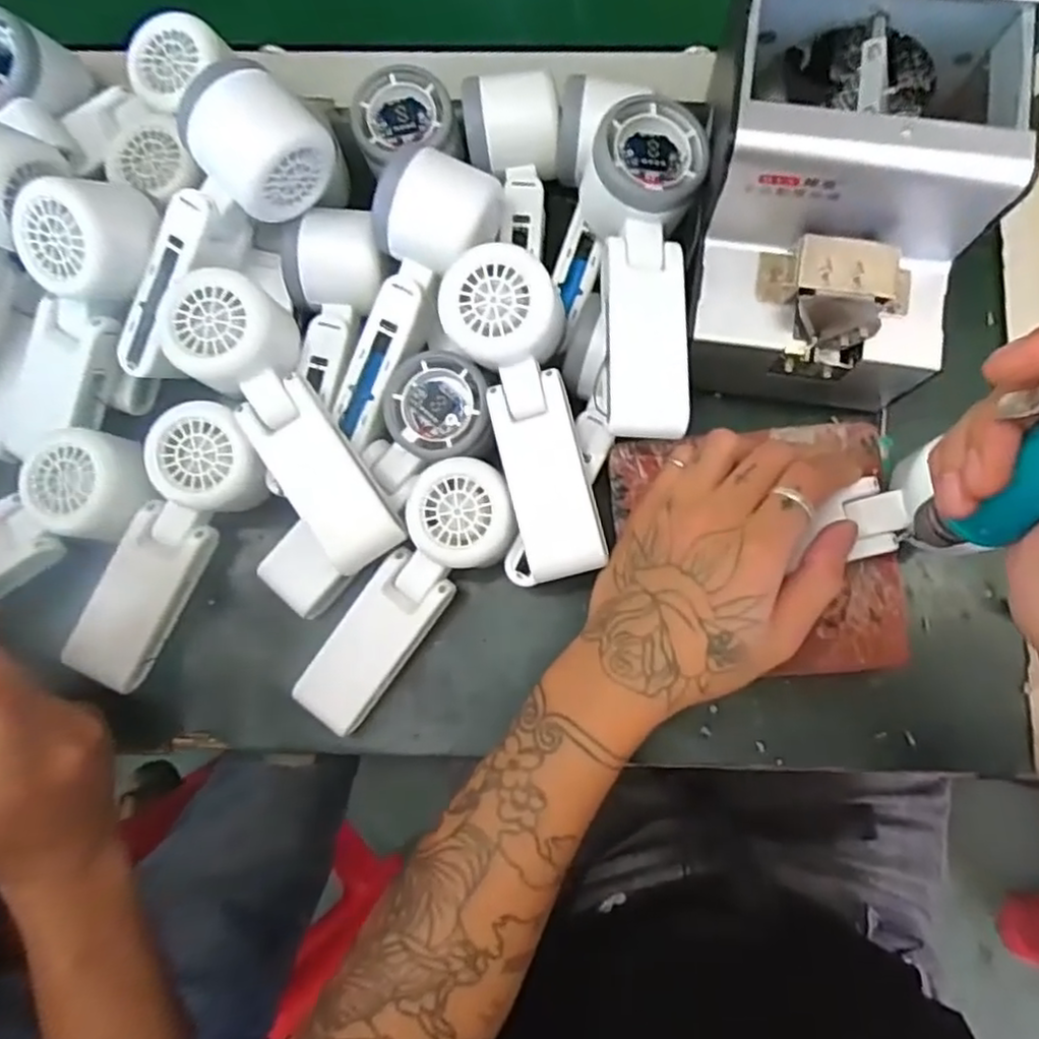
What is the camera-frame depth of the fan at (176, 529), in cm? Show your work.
Opposite edges: (227, 406), (116, 692)
Physical span across the line of sight ≈ 16.6 cm
Apparent span = √((227 - 116)² + (692 - 406)²) = 307 px
Focal length ≈ 700 px
Depth = focal length · physical span / apparent span = 700 · 16.6 / 307 = 37.9 cm
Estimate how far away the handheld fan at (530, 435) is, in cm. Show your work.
Opposite edges: (481, 244), (590, 572)
Physical span across the line of sight ≈ 17.3 cm
Apparent span = √((590 - 481)² + (572 - 244)²) = 346 px
Depth = focal length · physical span / apparent span = 700 · 17.3 / 346 = 35.0 cm
